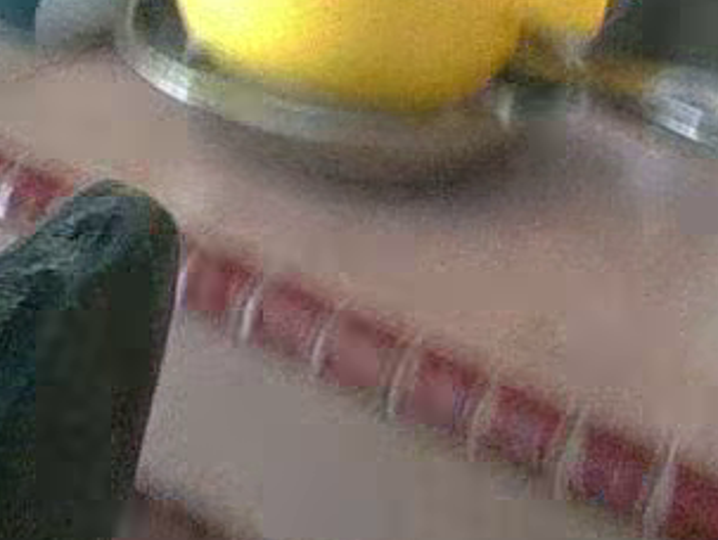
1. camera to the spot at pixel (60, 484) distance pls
approx. 2.9 inches
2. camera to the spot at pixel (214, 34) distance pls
approx. 10.0 inches
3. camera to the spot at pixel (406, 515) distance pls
approx. 8.5 inches
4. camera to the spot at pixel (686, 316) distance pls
approx. 9.4 inches
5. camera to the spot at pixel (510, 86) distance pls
approx. 10.4 inches
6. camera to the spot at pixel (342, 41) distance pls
approx. 9.2 inches
